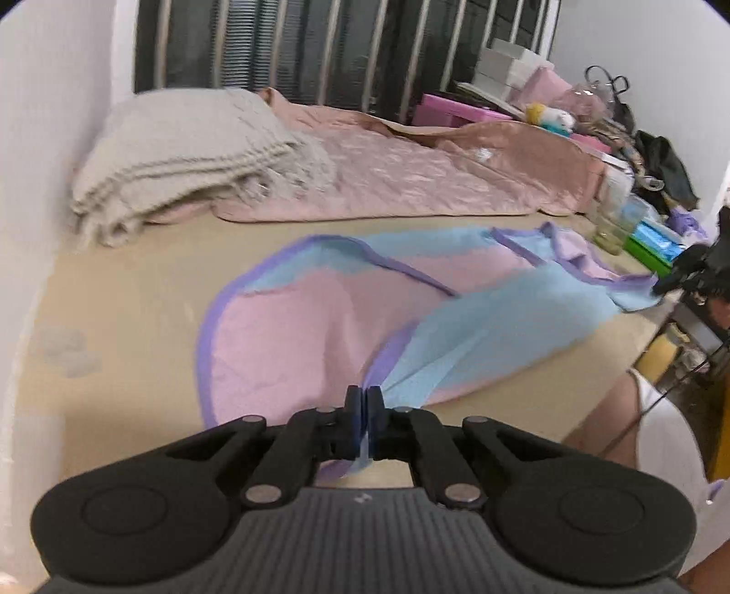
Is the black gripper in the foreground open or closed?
The black gripper is closed.

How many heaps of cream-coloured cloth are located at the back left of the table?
There is one heap of cream-coloured cloth at the back left of the table.

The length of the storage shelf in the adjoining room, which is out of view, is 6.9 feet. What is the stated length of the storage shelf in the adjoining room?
The stated length of the storage shelf is 6.9 feet.

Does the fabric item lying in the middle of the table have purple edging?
Yes, the fabric item in the middle of the table has purple edging.

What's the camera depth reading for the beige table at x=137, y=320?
0.227 m

